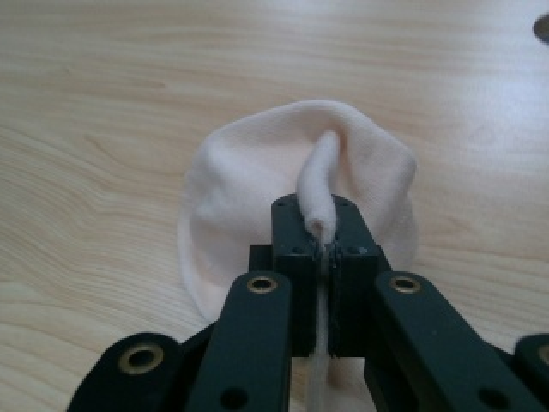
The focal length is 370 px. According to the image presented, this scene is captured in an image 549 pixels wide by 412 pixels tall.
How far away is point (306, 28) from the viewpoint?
0.907 ft

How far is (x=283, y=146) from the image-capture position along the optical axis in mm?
113

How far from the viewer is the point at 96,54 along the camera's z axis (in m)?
0.305

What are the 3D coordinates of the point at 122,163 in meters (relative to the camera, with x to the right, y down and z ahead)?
(-0.089, -0.025, 0.220)

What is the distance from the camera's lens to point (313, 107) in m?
0.107

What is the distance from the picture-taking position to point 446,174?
6.98 inches

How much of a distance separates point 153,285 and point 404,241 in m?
0.109

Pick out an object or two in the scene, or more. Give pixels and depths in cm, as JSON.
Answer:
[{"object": "cream ankle sock", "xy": [295, 172], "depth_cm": 10.7}]

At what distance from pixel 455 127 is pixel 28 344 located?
227mm

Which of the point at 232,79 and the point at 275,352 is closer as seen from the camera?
the point at 275,352

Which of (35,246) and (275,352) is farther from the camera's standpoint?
(35,246)

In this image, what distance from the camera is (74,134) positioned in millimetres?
245

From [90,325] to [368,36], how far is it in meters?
0.241

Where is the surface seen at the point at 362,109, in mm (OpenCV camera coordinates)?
(51, -56, 213)

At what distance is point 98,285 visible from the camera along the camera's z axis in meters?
0.173

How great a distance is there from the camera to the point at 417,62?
0.231m

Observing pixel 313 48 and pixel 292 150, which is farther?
pixel 313 48

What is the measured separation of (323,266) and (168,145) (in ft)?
0.547
